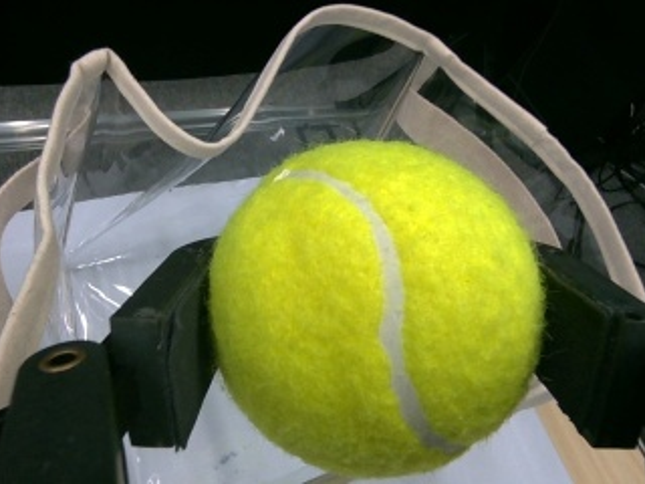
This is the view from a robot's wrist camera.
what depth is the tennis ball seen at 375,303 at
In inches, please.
2.5 in
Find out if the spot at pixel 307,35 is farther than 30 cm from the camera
No
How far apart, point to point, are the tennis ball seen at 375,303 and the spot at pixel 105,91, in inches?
7.7 in
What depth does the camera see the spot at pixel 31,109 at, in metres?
1.182 m
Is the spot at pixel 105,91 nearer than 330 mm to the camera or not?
Yes
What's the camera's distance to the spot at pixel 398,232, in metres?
0.065 m
